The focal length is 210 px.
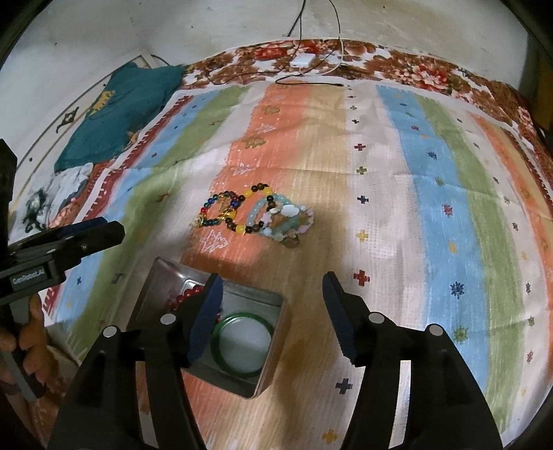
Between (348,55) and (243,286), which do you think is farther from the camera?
(348,55)

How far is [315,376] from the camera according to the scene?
6.46 inches

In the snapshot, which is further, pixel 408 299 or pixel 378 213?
pixel 378 213

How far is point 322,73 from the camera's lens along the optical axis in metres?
0.554

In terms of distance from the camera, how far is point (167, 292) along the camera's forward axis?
0.212 m

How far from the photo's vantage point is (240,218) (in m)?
0.292

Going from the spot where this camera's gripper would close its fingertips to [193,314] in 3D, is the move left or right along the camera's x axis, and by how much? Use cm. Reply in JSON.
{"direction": "left", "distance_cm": 3.5}

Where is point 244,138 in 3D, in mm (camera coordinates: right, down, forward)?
(-61, -169, 383)

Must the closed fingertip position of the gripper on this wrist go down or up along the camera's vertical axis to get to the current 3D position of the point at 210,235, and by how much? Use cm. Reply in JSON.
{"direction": "up", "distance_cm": 2.4}

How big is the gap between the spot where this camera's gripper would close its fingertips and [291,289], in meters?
0.106

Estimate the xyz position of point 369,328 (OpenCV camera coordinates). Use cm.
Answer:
(3.6, 3.9, 6.9)

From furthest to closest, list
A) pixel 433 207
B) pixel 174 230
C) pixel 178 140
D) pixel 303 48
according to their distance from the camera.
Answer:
pixel 303 48 > pixel 178 140 > pixel 174 230 > pixel 433 207

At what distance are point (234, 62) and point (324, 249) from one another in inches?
34.99

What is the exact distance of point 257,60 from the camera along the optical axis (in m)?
0.671

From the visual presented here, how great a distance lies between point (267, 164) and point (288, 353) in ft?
0.937

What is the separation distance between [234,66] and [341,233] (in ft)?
2.696

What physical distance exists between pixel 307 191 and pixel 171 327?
263 mm

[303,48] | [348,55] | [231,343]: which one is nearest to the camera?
[231,343]

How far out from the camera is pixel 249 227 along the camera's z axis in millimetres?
270

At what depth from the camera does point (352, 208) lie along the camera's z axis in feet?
0.892

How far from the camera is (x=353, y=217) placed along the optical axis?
26.4 centimetres

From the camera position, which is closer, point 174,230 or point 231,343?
point 231,343

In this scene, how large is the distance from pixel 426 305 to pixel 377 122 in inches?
14.18

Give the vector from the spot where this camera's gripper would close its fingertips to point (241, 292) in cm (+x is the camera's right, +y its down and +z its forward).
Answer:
(-3.6, 3.0, 7.9)

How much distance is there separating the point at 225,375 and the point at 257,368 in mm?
37

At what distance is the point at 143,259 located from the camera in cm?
27.4

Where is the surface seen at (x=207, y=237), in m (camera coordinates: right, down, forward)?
(-0.093, 0.015, 0.283)
